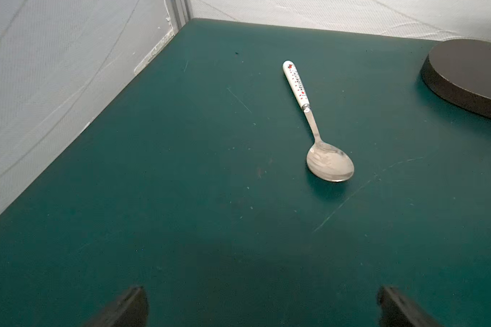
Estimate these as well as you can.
What is the depth value of the whole spoon at (x=329, y=163), in centimetres? 19 cm
Does the whole spoon at (x=329, y=163) lie left or right of the jaws? right
